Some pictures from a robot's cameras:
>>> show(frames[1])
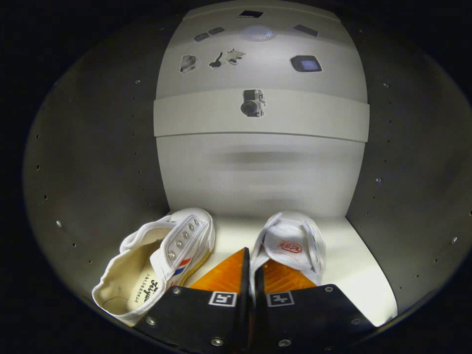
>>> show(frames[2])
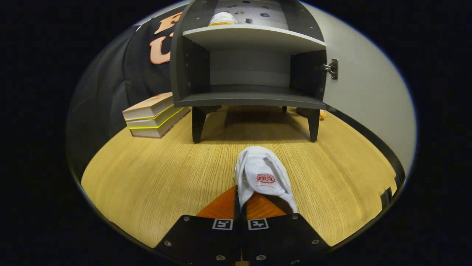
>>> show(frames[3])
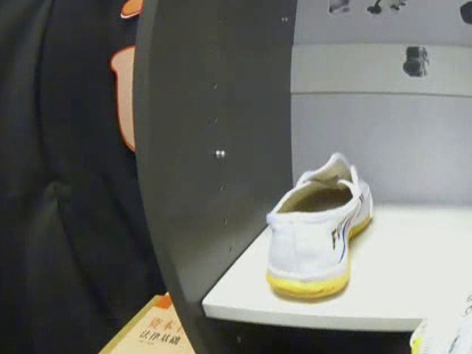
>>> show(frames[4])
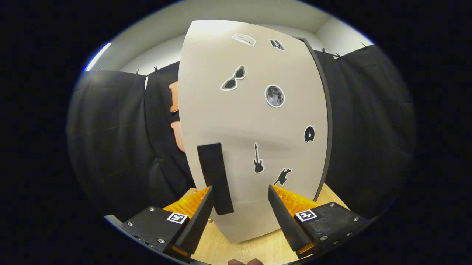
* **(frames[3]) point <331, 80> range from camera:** 46.3 centimeters.
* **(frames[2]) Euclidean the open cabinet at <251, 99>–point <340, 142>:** 34.8 centimeters.
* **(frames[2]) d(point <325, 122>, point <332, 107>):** 27.4 centimeters.
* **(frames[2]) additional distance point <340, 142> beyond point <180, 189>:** 13.0 centimeters.
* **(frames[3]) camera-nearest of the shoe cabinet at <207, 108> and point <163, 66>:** Point <163, 66>.
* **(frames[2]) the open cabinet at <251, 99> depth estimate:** 21.0 centimeters.
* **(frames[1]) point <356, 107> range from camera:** 16.6 centimeters.
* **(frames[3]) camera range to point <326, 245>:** 25.6 centimeters.
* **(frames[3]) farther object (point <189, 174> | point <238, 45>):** Point <238, 45>.
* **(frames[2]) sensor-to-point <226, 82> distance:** 42.2 centimeters.
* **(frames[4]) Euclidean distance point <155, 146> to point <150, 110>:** 35.3 centimeters.
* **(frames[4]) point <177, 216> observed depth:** 6.4 centimeters.
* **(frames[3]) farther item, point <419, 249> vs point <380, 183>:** Point <380, 183>.
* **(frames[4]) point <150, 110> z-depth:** 78.9 centimeters.
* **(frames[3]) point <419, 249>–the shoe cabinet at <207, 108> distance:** 24.1 centimeters.
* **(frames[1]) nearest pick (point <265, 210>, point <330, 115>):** Point <330, 115>.
